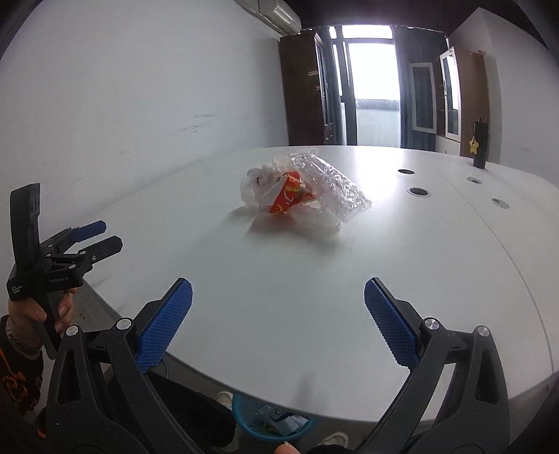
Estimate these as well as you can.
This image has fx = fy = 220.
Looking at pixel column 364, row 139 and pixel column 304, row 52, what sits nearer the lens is pixel column 304, row 52.
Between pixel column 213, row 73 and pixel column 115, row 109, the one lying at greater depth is pixel column 213, row 73.
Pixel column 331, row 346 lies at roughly 163 millimetres from the camera.
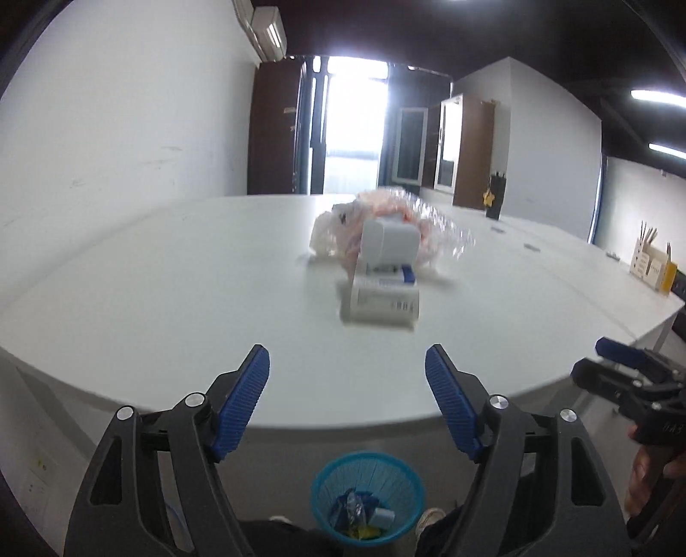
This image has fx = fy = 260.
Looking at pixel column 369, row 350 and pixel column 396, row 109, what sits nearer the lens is pixel column 369, row 350.
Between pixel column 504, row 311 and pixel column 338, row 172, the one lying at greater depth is pixel column 338, row 172.
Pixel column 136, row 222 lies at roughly 670 millimetres from the camera.
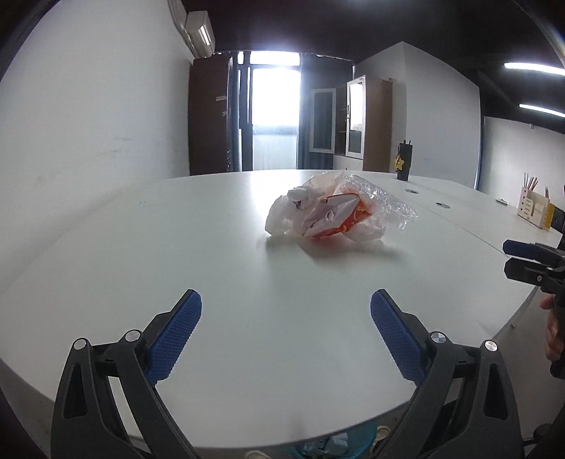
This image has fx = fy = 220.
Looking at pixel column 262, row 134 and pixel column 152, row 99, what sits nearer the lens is pixel column 152, row 99.
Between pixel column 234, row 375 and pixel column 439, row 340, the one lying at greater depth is pixel column 234, row 375.
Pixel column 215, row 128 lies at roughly 2011 millimetres from the camera.
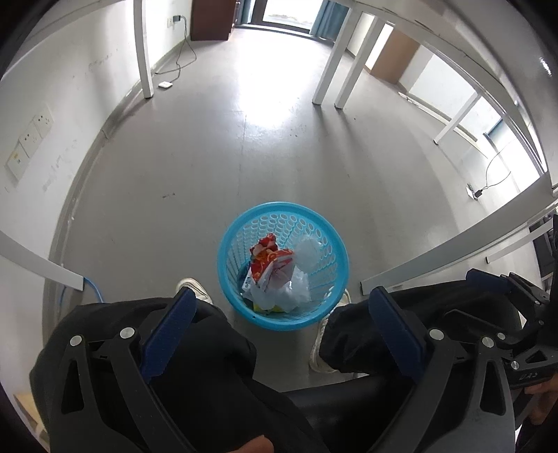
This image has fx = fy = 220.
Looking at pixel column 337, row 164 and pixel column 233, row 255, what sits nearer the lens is pixel column 233, row 255.
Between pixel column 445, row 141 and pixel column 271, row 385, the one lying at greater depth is pixel column 445, row 141.
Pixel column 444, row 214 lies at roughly 910 millimetres from the camera.
